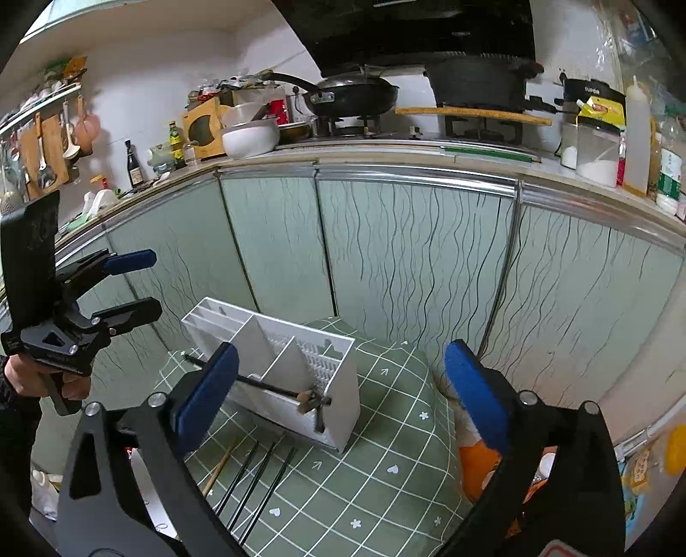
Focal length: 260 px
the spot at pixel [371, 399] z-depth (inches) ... 16
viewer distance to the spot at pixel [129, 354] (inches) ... 26
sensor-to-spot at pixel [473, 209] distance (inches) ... 17
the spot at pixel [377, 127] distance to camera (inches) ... 29
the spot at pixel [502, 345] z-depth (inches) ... 20
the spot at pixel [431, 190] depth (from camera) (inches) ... 18
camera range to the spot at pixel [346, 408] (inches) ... 11
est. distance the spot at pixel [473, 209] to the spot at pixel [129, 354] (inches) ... 42
